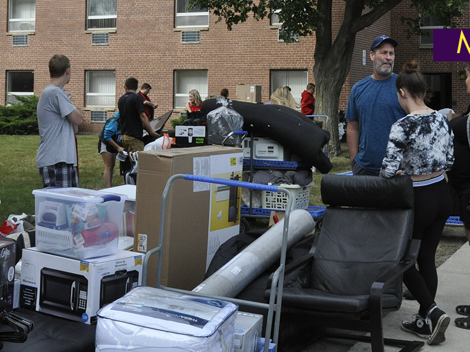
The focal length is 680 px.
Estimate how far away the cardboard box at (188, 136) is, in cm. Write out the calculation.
Endpoints: (174, 136), (206, 136)
Actual size ~ 33.0 cm
Size in the image = 206 - 174 = 32 px
Distance = focal length * actual size / size in the image = 680 * 33.0 / 32 = 701.2 cm
